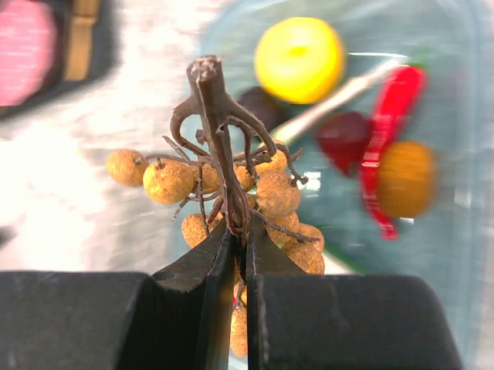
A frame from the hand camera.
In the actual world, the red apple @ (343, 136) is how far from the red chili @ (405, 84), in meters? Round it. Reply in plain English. I'd say 0.08 metres.
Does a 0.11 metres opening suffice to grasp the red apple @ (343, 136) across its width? yes
